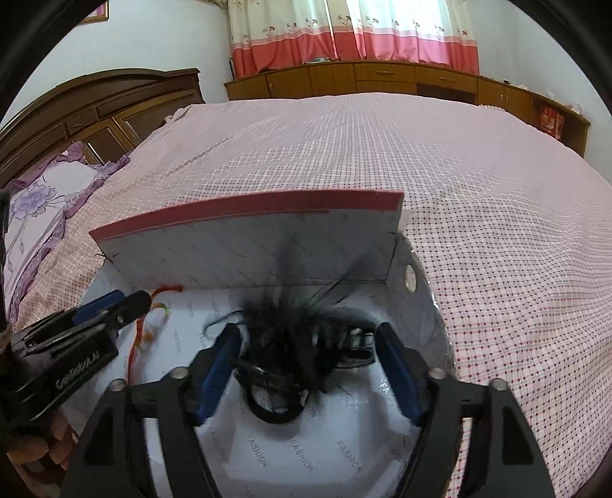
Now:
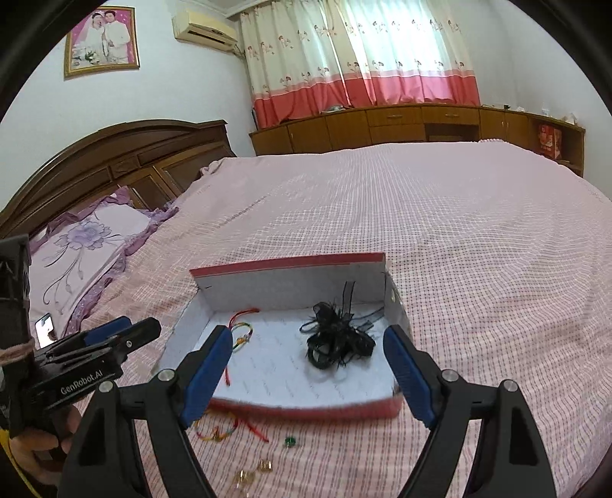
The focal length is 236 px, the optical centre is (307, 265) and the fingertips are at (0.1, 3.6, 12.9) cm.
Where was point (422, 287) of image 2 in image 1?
[444, 263]
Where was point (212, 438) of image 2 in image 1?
out of view
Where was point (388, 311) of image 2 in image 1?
[393, 301]
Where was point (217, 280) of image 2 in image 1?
[132, 242]
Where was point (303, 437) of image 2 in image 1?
out of view
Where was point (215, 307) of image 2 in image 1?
[133, 282]
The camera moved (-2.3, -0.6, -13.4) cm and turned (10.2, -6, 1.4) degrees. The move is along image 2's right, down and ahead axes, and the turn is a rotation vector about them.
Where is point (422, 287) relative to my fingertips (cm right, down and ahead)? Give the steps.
In image 1: (444, 263)
Lens distortion: large, but it mostly cancels out here
Without the rotation = (444, 263) rotated by (-10.2, 6, -1.4) degrees = (482, 303)
Disparity in x = 482 - 422 = 60 px
Pixels from centre = 482 - 307 = 175 px
Depth = (focal length · move right - pixels from centre · move ahead) / disparity = (236 · (-2.3) - 175 · (-13.4)) / 60 = (-542.8 - (-2345)) / 60 = 1802.2 / 60 = 30.0 cm
Right of the camera ≈ 16.1 cm
Down from the camera ≈ 3.1 cm
From the fingertips = (right, down, depth) - fingertips = (16.1, 3.1, 30.0) - (0.1, 3.6, 12.9) = (16.0, -0.5, 17.1) cm
Between the fingers? no
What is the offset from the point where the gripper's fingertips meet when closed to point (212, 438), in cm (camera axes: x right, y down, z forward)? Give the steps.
In image 1: out of view, so can't triangulate
Depth by eye ≈ 17.9 cm
Right of the camera ≈ -9.7 cm
Down from the camera ≈ 17.7 cm
From the fingertips = (right, down, depth) - fingertips = (-9.7, 17.7, 17.9) - (0.1, 3.6, 12.9) = (-9.8, 14.1, 5.0) cm
Between the fingers? no
